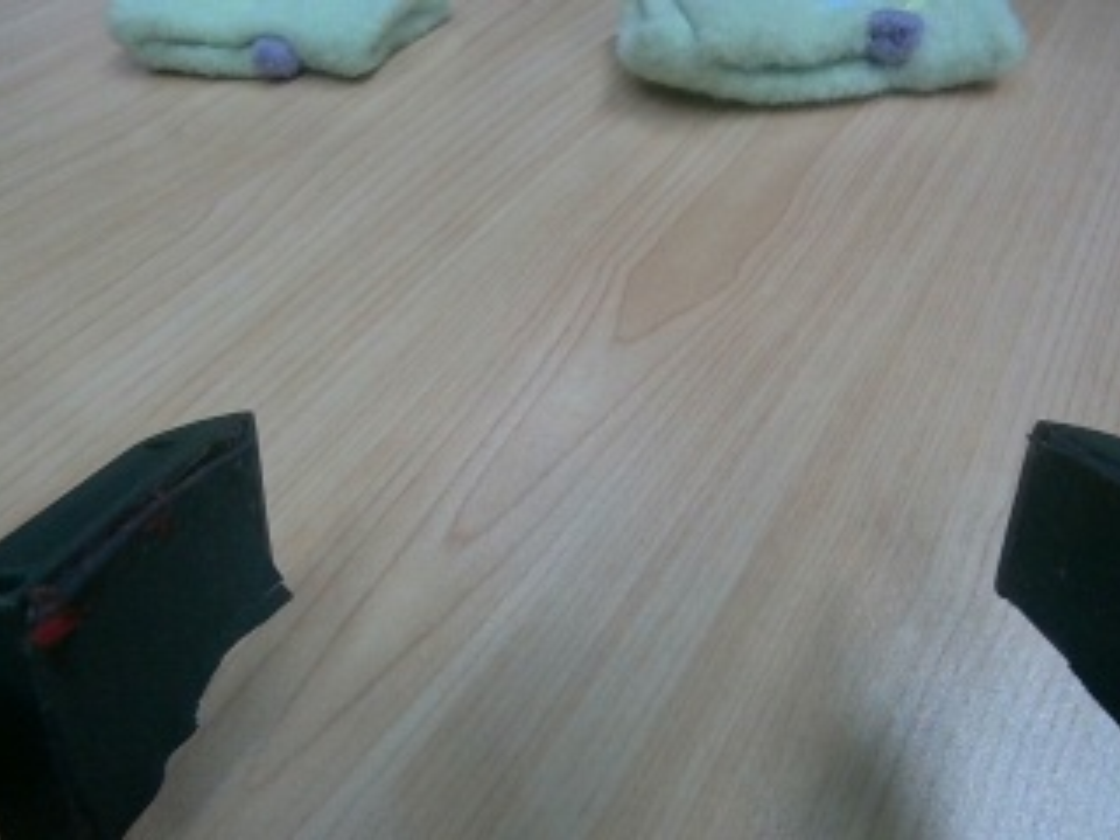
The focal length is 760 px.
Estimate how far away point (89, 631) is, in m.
0.063
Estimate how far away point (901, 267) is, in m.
0.178
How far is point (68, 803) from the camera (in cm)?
6.1
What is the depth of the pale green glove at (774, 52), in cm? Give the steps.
True size ≈ 11.7 cm
Endpoints: (617, 52), (1023, 52)
Apparent size = 1023 - 617 = 406 px
Depth = focal length × true size / apparent size = 760 × 11.7 / 406 = 21.9 cm
